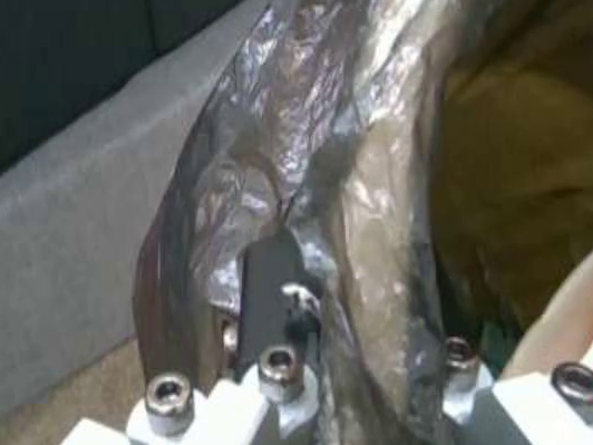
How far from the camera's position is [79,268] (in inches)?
17.09

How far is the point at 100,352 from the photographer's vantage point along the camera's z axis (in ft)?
1.644

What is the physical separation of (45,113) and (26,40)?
4.4cm

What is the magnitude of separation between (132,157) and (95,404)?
0.188 meters

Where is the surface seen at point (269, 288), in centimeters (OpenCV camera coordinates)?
(-0.6, 1.1, 11.8)

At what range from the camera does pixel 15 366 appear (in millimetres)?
446

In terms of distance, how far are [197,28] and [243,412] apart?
1.294ft

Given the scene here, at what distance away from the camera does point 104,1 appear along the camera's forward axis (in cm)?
36.8

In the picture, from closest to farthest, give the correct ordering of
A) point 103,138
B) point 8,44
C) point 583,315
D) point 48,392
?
point 583,315 < point 8,44 < point 103,138 < point 48,392

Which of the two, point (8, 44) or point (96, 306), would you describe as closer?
point (8, 44)

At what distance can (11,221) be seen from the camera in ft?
1.216

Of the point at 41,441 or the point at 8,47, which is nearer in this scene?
the point at 8,47

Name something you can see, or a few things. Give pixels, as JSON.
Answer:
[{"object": "crinkled bag liner", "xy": [319, 146]}]

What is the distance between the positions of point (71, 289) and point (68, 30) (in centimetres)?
16.5

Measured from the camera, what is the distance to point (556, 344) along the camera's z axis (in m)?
0.207

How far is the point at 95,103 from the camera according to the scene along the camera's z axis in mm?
399

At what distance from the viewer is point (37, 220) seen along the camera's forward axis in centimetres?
38.5

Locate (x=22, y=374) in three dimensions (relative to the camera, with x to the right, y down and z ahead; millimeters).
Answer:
(-239, 99, 456)
